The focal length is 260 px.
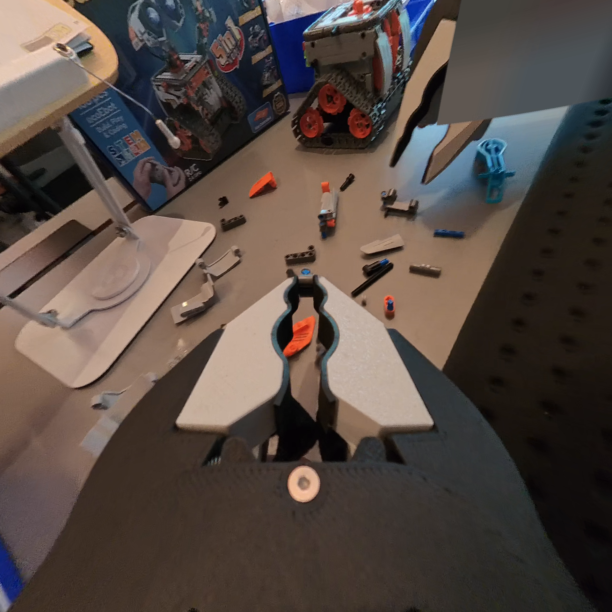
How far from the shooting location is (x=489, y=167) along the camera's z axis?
9.87 inches

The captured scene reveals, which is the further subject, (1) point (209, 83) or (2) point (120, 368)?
(1) point (209, 83)

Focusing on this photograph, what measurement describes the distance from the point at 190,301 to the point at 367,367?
235 millimetres

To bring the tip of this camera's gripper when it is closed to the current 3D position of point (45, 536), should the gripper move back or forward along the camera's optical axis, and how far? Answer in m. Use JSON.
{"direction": "forward", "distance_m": 0.024}

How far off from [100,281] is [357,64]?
40.5 centimetres

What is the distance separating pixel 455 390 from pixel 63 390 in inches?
12.82

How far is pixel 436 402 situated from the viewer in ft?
0.226

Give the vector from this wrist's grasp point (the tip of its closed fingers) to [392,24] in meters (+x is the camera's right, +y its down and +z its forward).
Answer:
(0.101, -0.314, 0.148)

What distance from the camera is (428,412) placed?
6.6cm

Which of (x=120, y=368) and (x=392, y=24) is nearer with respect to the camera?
(x=120, y=368)

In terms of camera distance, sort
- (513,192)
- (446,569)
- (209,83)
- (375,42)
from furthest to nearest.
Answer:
1. (209,83)
2. (375,42)
3. (513,192)
4. (446,569)

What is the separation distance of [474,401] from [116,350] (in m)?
0.300

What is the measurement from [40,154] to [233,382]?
1560mm

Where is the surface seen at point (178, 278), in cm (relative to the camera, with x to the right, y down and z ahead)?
(-14.4, -3.1, 29.0)

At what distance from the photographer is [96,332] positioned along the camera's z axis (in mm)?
272

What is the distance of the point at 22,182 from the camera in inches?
40.06

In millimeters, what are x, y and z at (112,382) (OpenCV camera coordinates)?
(-177, 70, 235)

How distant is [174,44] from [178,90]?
46mm

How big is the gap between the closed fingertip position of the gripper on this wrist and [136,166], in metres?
0.353

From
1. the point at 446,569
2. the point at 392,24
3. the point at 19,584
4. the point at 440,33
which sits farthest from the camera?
the point at 392,24

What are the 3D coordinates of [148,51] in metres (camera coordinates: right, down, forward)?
(-0.191, -0.310, 0.312)

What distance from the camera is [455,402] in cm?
6.9

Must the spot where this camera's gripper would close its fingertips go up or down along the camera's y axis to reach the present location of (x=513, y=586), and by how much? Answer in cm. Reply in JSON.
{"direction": "down", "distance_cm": 5.7}

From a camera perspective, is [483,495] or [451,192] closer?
[483,495]

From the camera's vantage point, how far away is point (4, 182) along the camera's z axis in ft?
3.528

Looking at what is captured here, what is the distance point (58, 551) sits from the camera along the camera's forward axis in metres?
0.044

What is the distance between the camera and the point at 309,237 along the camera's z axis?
0.279m
